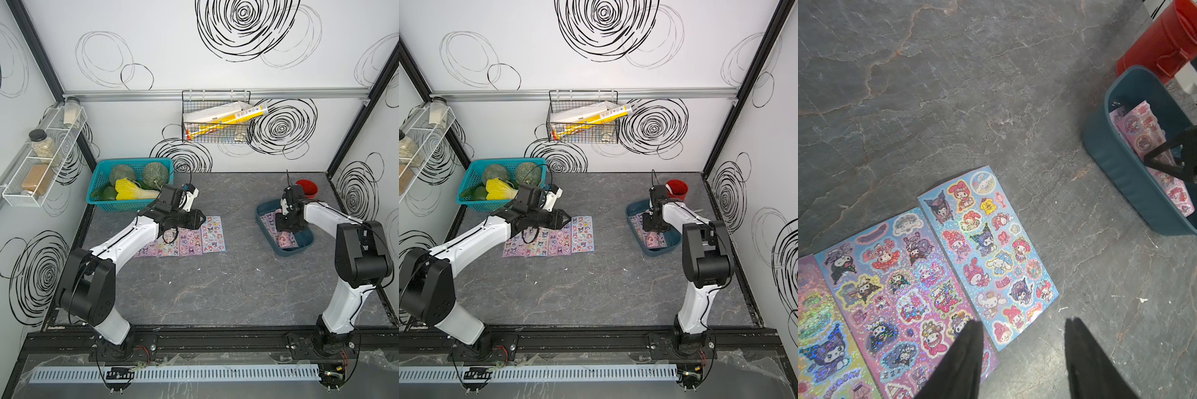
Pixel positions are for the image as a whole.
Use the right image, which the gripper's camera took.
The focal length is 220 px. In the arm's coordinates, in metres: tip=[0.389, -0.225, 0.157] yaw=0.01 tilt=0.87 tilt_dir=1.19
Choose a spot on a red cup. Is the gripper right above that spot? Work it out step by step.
Red cup: pixel (1169, 41)
Spot straight below the gripper: (962, 301)
Gap right in the image ≈ 0.269 m
Gap up in the image ≈ 0.344 m
Image right, in the arm's axes = (cos(yaw), sin(yaw)) = (cos(0.01), sin(0.01)) = (1.000, 0.010)
Image up, in the arm's axes = (-sin(yaw), cos(yaw)) = (-0.010, 1.000)
Move = gap right × image right + gap up × image up = 0.269 × (1.000, 0.010) + 0.344 × (-0.010, 1.000) = (0.266, 0.347) m
Goal = tip + move = (0.389, -0.225) + (0.266, 0.347) = (0.655, 0.122) m
Length of the move = √(0.266² + 0.347²) = 0.437 m
Lined up (within 0.02 m)? 0.437 ≥ 0.02, so no
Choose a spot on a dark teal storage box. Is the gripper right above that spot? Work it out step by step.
Dark teal storage box: pixel (1120, 166)
Spot straight below the gripper: (962, 301)
Gap right in the image ≈ 0.196 m
Gap up in the image ≈ 0.158 m
Image right, in the arm's axes = (cos(yaw), sin(yaw)) = (cos(0.01), sin(0.01)) = (1.000, 0.010)
Image up, in the arm's axes = (-sin(yaw), cos(yaw)) = (-0.010, 1.000)
Move = gap right × image right + gap up × image up = 0.196 × (1.000, 0.010) + 0.158 × (-0.010, 1.000) = (0.194, 0.160) m
Goal = tip + move = (0.389, -0.225) + (0.194, 0.160) = (0.583, -0.065) m
Length of the move = √(0.194² + 0.160²) = 0.251 m
Lined up (within 0.02 m)? 0.251 ≥ 0.02, so no
